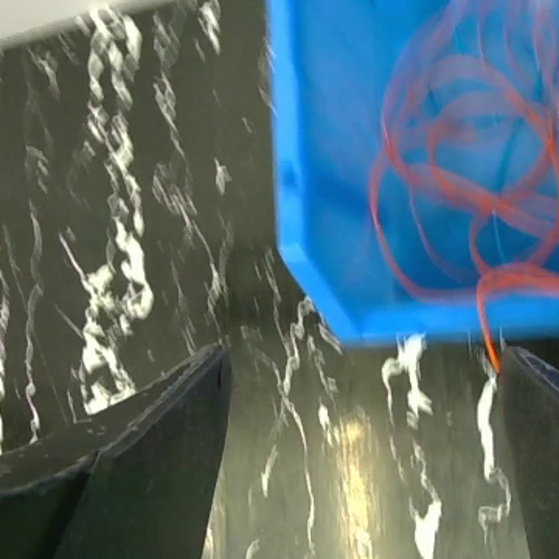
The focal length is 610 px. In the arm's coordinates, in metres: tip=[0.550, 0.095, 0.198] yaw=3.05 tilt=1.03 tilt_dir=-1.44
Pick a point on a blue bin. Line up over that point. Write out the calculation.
Blue bin: at (291, 135)
Going straight down, the gripper lands at: (489, 356)
Offset right in the image ≈ -0.056 m
Offset up in the image ≈ 0.087 m
Image right, in the arm's axes = (cos(yaw), sin(yaw)) = (cos(3.05), sin(3.05)) = (-0.996, 0.091)
Image up, in the arm's axes = (-sin(yaw), cos(yaw)) = (-0.091, -0.996)
Move = offset right × image right + offset up × image up = -0.056 × (-0.996, 0.091) + 0.087 × (-0.091, -0.996) = (0.048, -0.092) m
Goal = tip + move = (0.550, 0.095) + (0.048, -0.092) = (0.598, 0.003) m
Length of the move = √(0.048² + (-0.092)²) = 0.104 m
Lined up before moving (within 0.02 m)? 0.104 ≥ 0.02, so no
